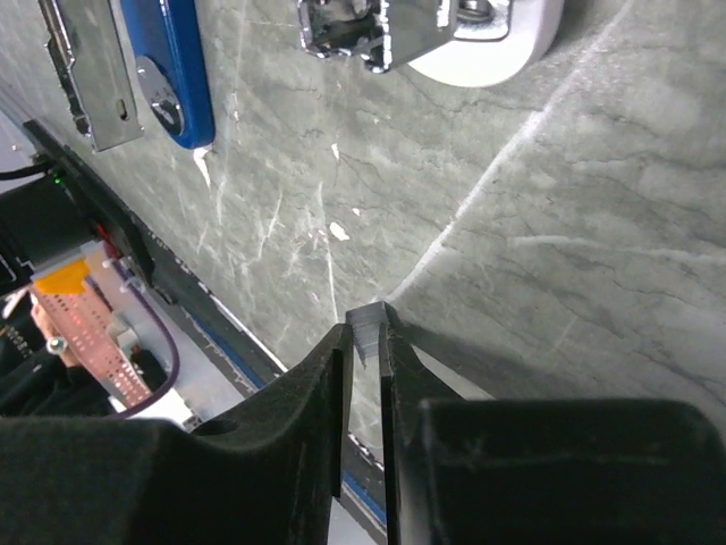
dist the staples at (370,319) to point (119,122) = 0.104 m
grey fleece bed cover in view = no
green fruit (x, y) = no green fruit in view
